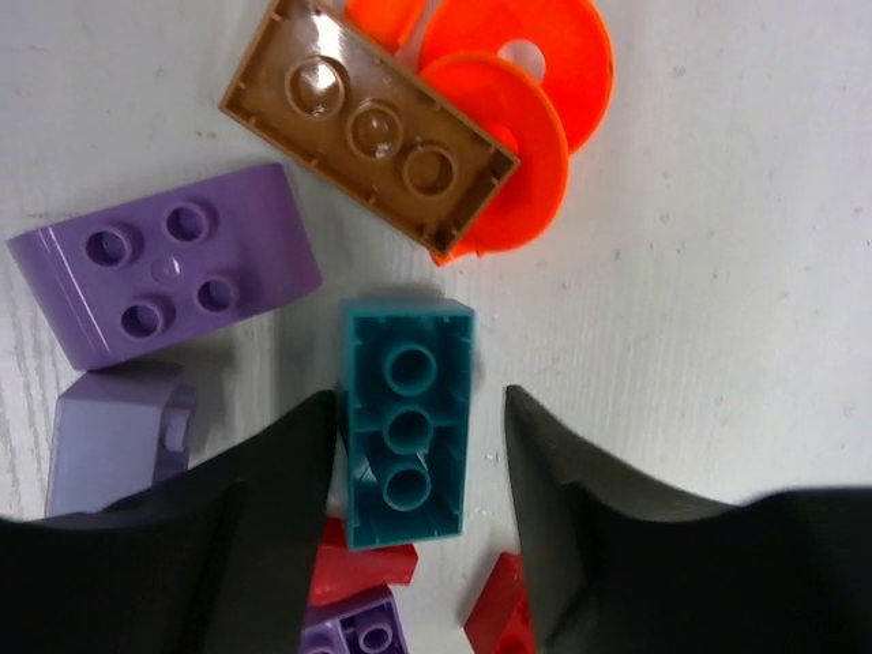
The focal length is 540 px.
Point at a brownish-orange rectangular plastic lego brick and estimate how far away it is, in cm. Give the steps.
Pixel: (316, 89)
Edges: (251, 44), (487, 202)
Size in the image = sqrt((487 - 251)^2 + (202 - 44)^2) = 284 px
True size ≈ 6.2 cm
Depth = focal length * true size / size in the image = 540 * 6.2 / 284 = 11.8 cm
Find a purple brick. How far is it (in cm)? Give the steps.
Pixel: (138, 278)
Edges: (43, 307), (300, 222)
Size in the image = sqrt((300 - 43)^2 + (307 - 222)^2) = 271 px
True size ≈ 5.7 cm
Depth = focal length * true size / size in the image = 540 * 5.7 / 271 = 11.4 cm
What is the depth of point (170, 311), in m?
0.12
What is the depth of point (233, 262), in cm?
11.9
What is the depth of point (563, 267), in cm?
16.4
